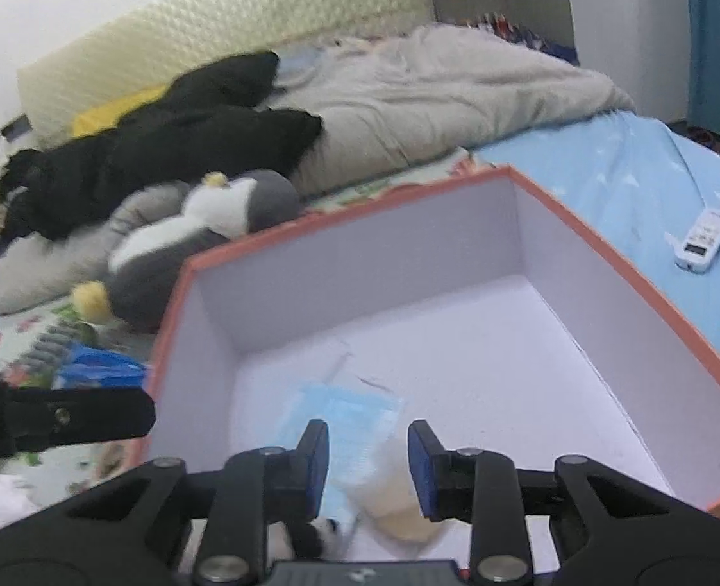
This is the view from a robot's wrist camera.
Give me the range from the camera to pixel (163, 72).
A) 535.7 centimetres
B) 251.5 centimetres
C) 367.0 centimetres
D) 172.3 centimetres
D
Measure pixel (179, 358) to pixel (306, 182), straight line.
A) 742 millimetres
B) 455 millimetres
B
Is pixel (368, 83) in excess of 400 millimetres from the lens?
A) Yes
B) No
A
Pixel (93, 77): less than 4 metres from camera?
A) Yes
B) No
A
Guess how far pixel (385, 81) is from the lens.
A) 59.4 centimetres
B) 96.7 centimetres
B
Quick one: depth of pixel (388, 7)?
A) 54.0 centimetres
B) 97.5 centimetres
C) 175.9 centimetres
C
